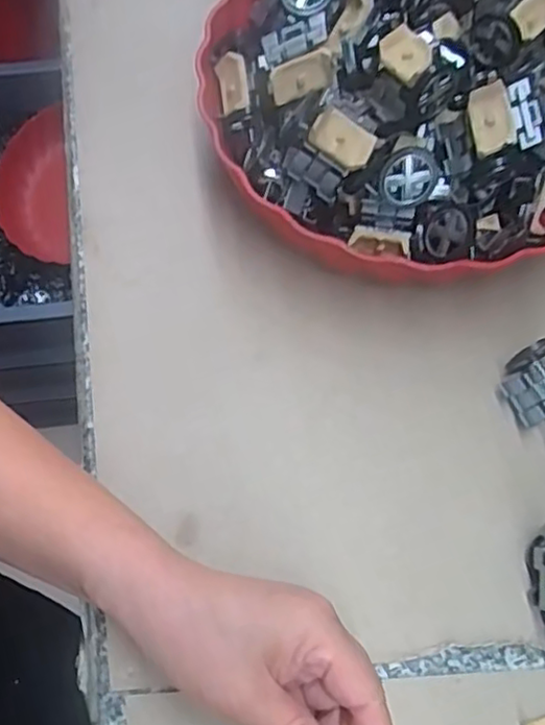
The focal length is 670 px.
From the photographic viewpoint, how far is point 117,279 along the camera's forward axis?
402mm

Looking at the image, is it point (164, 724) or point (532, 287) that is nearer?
point (164, 724)

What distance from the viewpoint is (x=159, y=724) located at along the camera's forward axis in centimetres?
28.4

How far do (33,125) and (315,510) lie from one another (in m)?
0.91

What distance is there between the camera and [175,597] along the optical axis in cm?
25.9

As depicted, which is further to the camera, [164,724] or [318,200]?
[318,200]

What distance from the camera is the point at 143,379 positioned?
37.0 centimetres

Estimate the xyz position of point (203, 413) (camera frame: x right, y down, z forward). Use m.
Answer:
(-0.039, 0.029, 0.362)

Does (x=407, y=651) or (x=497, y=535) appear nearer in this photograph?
(x=407, y=651)

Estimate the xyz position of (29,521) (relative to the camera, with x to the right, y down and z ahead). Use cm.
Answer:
(-10.7, 6.9, 27.4)

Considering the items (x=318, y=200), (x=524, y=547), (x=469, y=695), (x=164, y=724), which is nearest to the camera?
(x=164, y=724)

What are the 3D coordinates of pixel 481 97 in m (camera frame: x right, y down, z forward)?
(0.098, -0.124, 0.384)

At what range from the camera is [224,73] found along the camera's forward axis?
427mm

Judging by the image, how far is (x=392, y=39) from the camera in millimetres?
387

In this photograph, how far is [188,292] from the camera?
401 millimetres

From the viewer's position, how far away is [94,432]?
1.156 ft

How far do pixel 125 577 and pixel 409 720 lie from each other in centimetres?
15.5

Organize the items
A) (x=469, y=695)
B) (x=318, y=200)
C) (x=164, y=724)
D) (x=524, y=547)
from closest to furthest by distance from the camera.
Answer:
1. (x=164, y=724)
2. (x=469, y=695)
3. (x=524, y=547)
4. (x=318, y=200)

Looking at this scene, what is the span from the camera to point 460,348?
0.40 meters

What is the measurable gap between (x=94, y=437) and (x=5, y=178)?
82.8cm

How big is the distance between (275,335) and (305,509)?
0.331 ft

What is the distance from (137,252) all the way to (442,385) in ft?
0.63

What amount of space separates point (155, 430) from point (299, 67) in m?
0.20
